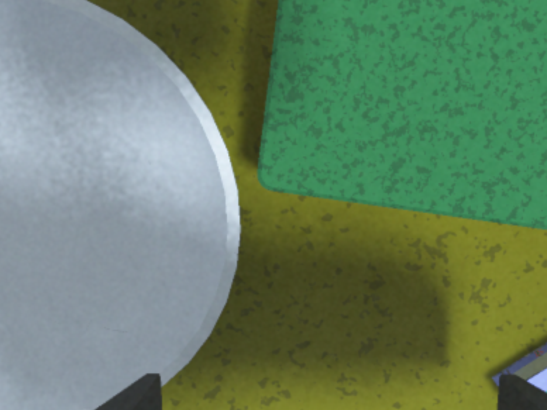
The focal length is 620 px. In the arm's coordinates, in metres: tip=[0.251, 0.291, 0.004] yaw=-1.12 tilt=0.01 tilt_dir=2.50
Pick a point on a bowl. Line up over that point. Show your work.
Bowl: at (31, 203)
Going straight down, the gripper lands at: (326, 351)
Gap right in the image ≈ -0.079 m
Gap up in the image ≈ 0.043 m
Image right, in the arm's axes = (cos(yaw), sin(yaw)) = (cos(-1.12), sin(-1.12)) = (0.436, -0.900)
Image up, in the arm's axes = (-sin(yaw), cos(yaw)) = (0.900, 0.436)
Move = gap right × image right + gap up × image up = -0.079 × (0.436, -0.900) + 0.043 × (0.900, 0.436) = (0.004, 0.090) m
Goal = tip + move = (0.251, 0.291) + (0.004, 0.090) = (0.255, 0.381) m
Length of the move = √(0.004² + 0.090²) = 0.090 m
Already lined up (within 0.02 m)? 0.090 ≥ 0.02, so no
